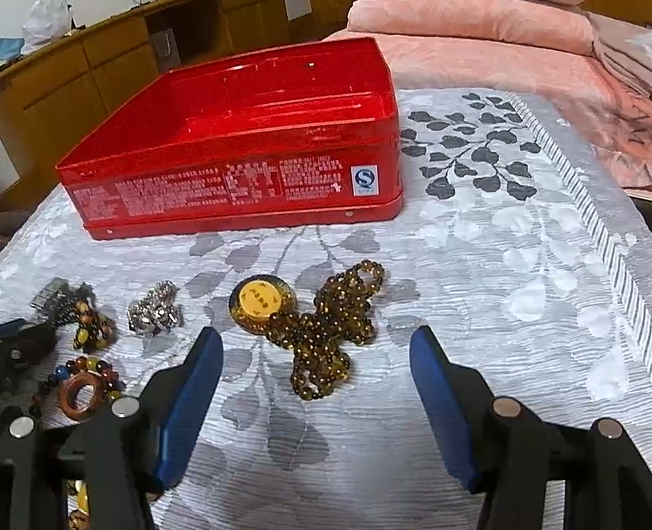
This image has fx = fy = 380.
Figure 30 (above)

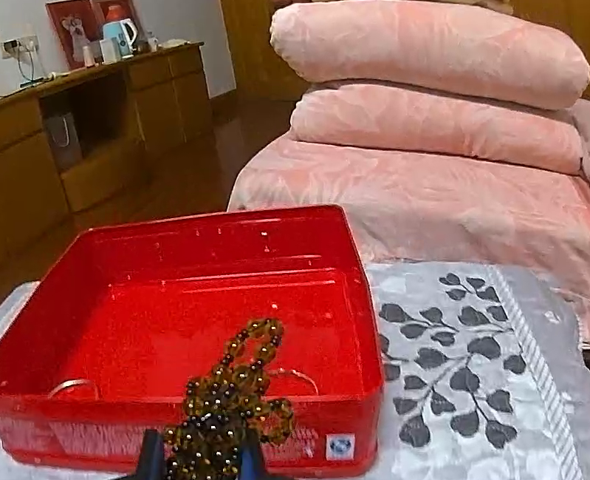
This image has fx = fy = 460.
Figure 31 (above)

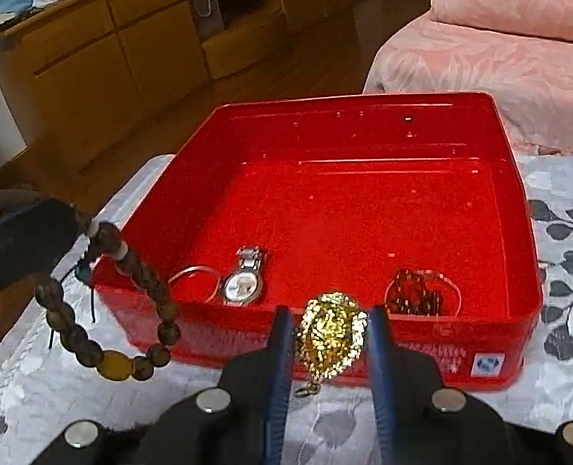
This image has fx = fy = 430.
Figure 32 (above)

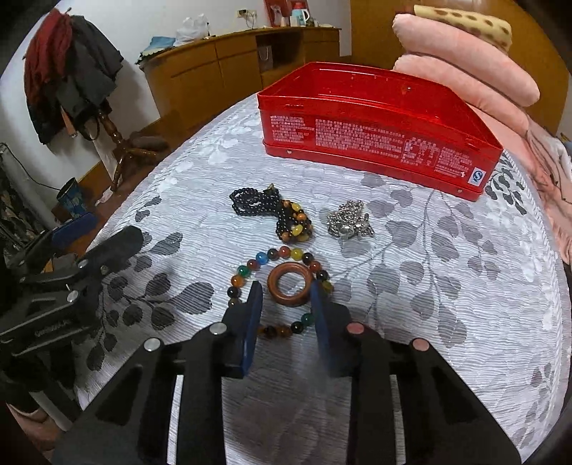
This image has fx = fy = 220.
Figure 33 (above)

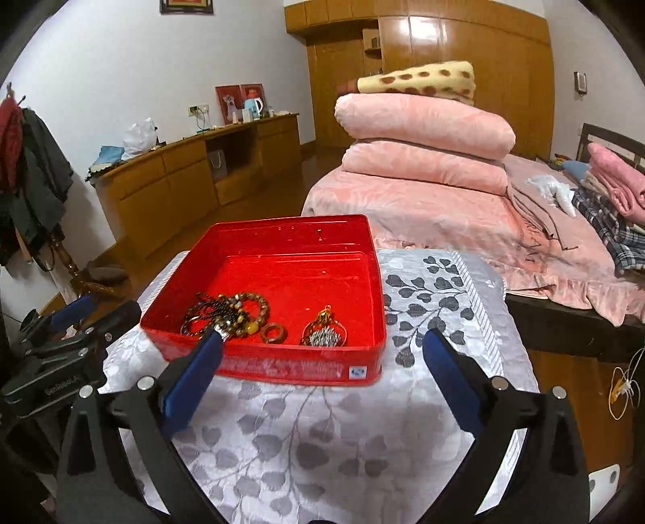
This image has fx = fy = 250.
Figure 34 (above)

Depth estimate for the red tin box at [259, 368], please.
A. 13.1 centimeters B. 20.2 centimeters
B
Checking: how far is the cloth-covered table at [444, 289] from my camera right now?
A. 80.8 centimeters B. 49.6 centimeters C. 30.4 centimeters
C
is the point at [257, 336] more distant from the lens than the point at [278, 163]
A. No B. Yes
A
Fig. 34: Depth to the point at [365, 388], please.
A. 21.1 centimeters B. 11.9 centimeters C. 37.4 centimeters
A
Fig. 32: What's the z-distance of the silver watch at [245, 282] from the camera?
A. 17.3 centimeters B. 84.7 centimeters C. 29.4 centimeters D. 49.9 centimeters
C
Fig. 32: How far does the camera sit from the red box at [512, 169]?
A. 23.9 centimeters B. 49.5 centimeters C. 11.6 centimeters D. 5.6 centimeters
A
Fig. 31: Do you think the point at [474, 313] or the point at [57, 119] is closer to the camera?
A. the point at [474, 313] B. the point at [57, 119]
A
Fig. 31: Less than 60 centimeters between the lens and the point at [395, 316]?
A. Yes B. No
A
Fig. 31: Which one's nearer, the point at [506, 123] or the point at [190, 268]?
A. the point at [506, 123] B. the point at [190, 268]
B
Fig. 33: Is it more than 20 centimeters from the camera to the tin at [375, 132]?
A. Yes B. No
B
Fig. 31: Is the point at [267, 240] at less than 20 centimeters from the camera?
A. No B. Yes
A
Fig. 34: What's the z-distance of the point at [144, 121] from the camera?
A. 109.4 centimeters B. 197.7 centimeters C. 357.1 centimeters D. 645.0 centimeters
A
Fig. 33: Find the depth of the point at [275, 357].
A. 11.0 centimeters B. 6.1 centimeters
A
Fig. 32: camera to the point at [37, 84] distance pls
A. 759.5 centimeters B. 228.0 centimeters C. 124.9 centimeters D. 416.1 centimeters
C
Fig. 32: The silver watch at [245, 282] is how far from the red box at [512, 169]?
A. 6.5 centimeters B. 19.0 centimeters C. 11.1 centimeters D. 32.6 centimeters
B
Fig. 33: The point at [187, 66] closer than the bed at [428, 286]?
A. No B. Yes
A
